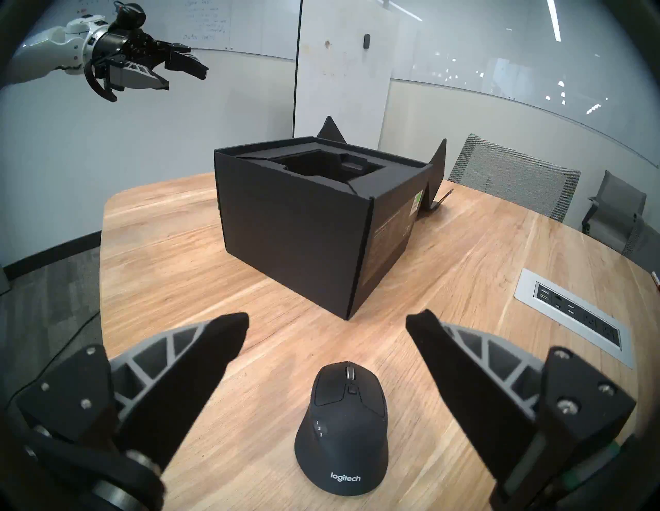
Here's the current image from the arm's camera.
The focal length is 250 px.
please estimate depth for the mouse at <341, 428>
=> 15.9 cm
How far back from the lens is the spot at pixel <425, 67>?
=> 228.6 cm
depth of the spot at pixel <345, 324>
=> 28.8 cm
At what distance from the camera does the spot at pixel <192, 308> appear?
=> 28.2 cm
What depth does the camera see the spot at pixel <342, 284> at?
=> 26.9 cm
Depth-wise, which is further back, the spot at pixel <347, 364> or the spot at pixel <501, 362>?
=> the spot at pixel <347, 364>
At what distance from the camera does the spot at pixel <369, 400> appear?
=> 18.4 cm
